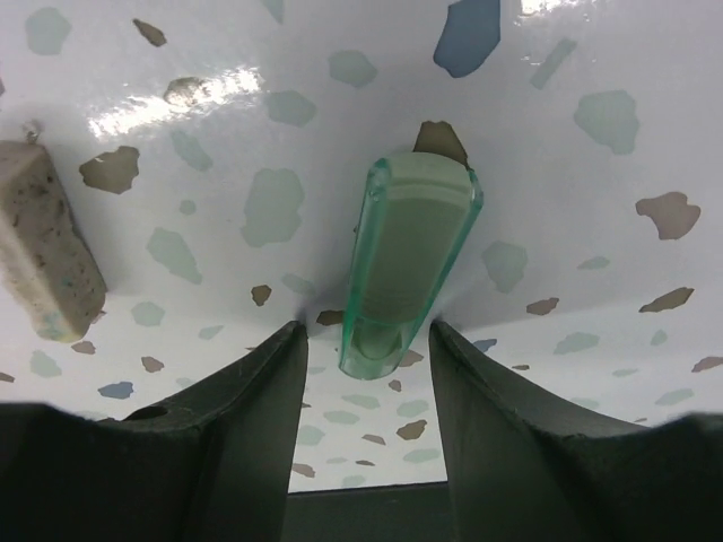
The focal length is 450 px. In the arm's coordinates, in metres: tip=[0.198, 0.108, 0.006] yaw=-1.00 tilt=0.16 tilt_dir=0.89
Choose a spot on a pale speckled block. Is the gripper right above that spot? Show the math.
Pale speckled block: pixel (51, 271)
Where the gripper would land: (366, 331)
Error right in the image ≈ -0.079 m
Error up in the image ≈ 0.039 m
Image right, in the arm's axes = (cos(yaw), sin(yaw)) = (cos(-1.00), sin(-1.00)) = (0.540, -0.841)
Image up, in the arm's axes = (-sin(yaw), cos(yaw)) = (0.841, 0.540)
Move = error right * image right + error up * image up = -0.079 * (0.540, -0.841) + 0.039 * (0.841, 0.540) = (-0.010, 0.087) m
Goal = tip + move = (0.198, 0.108) + (-0.010, 0.087) = (0.188, 0.195) m
Distance to move = sqrt((-0.010)^2 + 0.087^2) = 0.088 m
Lined up (within 0.02 m)? 0.088 >= 0.02, so no
